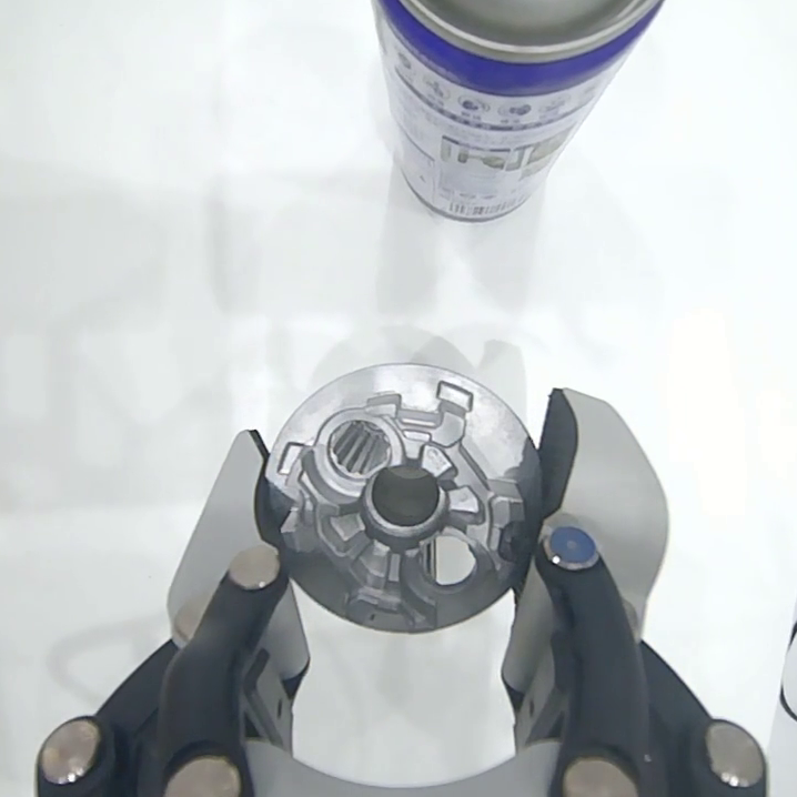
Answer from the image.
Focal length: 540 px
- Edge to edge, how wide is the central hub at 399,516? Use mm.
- 12 millimeters
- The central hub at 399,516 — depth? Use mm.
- 101 millimeters
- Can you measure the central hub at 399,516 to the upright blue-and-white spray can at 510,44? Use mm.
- 77 millimeters
